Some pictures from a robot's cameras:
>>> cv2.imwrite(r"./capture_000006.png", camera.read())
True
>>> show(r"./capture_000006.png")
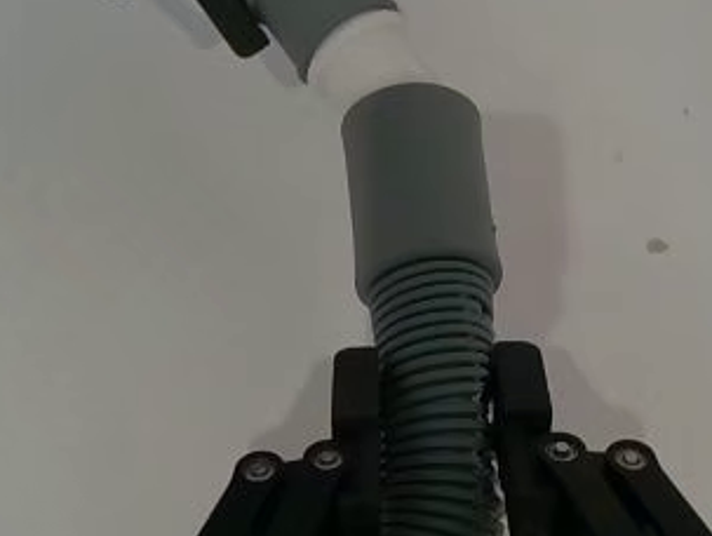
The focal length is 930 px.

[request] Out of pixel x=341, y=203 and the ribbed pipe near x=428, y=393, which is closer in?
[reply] the ribbed pipe near x=428, y=393
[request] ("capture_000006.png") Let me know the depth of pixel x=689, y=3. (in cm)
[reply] 27.6cm
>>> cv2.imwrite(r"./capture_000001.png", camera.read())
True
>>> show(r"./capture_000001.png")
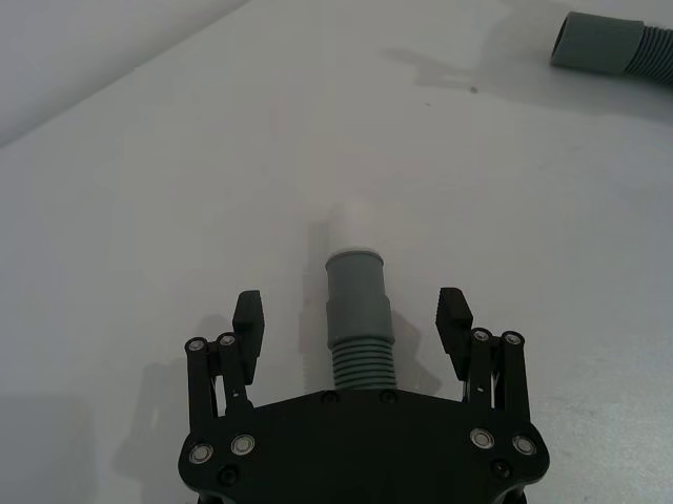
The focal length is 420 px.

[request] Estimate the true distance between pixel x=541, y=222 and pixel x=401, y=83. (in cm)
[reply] 13.6cm
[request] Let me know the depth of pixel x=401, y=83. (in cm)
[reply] 29.0cm
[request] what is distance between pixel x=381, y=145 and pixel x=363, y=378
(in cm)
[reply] 15.8cm
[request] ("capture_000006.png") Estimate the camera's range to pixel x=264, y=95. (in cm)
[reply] 26.7cm
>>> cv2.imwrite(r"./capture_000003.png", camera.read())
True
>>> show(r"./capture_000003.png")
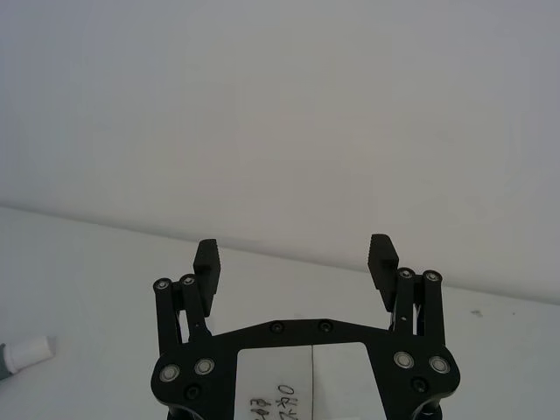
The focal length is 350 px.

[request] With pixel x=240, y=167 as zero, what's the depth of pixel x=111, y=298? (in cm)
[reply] -7.3cm
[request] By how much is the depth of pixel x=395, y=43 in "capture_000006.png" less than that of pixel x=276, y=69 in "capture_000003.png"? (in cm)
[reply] 14.4cm
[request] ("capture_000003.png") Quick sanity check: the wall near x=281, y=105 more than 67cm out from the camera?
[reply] no
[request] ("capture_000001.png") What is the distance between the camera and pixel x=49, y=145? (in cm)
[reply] 28.1cm
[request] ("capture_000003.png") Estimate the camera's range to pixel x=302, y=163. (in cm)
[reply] 39.6cm
